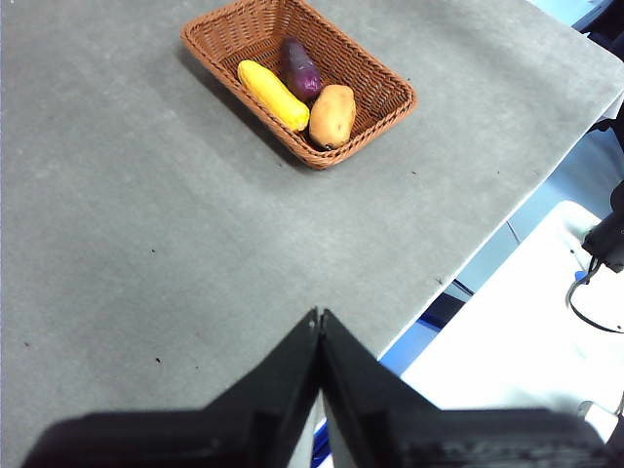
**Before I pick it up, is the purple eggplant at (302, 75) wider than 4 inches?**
no

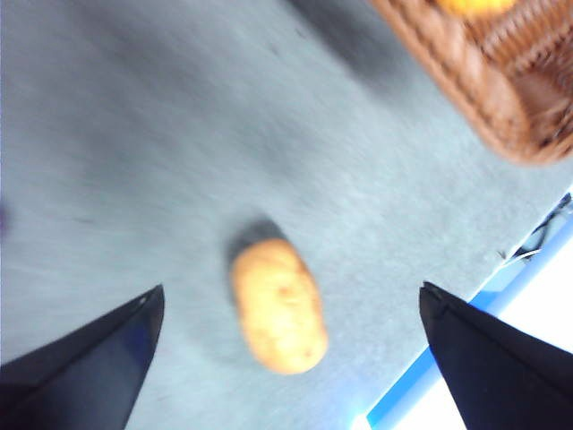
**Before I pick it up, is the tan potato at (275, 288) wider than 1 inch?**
yes

